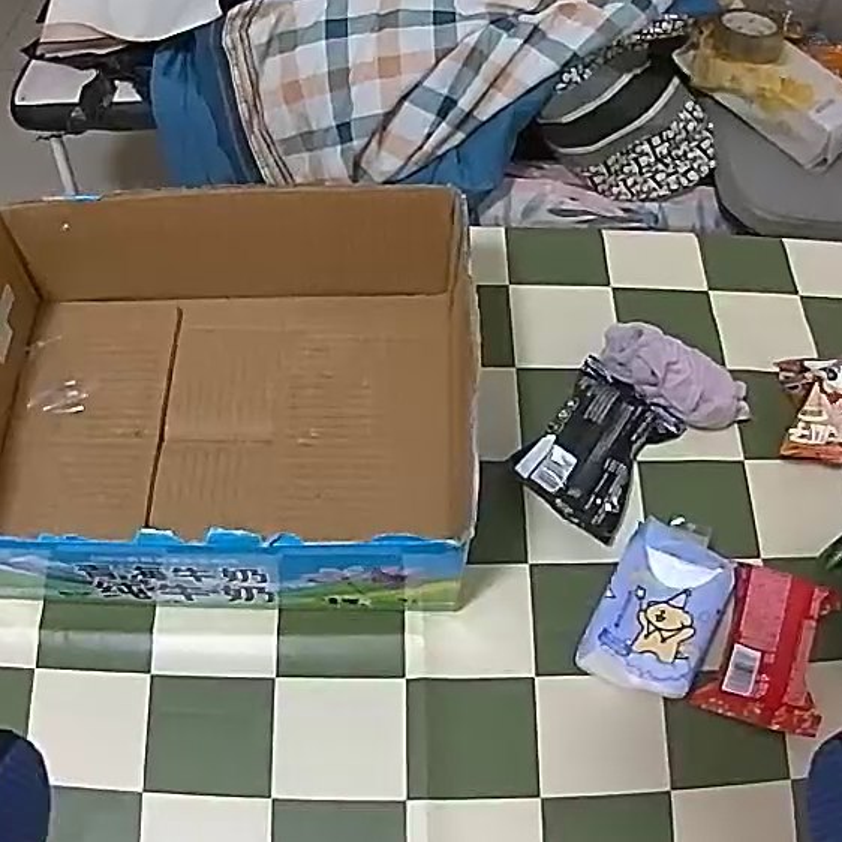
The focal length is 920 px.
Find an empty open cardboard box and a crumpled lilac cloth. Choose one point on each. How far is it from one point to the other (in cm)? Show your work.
Empty open cardboard box: at (211, 403), depth ~ 61.8 cm
Crumpled lilac cloth: at (668, 366), depth ~ 60.1 cm
Offset across the image ~ 31.1 cm
Depth offset = 61.8 - 60.1 = 1.7 cm
Straight-line distance = sqrt(offset across the image**2 + depth offset**2) = sqrt(31.1**2 + 1.7**2) = 31.1 cm
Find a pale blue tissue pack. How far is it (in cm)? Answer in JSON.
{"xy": [653, 624], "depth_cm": 53.1}
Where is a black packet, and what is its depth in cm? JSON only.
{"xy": [594, 448], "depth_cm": 59.4}
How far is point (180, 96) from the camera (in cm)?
116.3
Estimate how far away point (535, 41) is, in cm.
106.0
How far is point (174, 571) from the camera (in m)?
0.492
